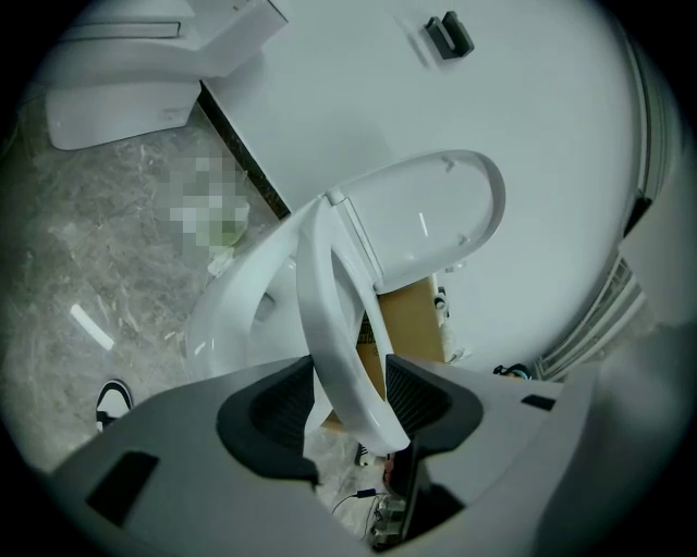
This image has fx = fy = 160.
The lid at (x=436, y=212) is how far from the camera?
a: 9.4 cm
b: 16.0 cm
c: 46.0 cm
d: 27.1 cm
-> c
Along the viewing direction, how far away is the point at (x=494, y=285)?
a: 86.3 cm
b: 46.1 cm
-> a
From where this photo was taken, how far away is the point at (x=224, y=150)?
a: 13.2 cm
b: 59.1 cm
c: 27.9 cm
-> b
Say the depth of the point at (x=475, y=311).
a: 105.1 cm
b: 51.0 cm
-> a
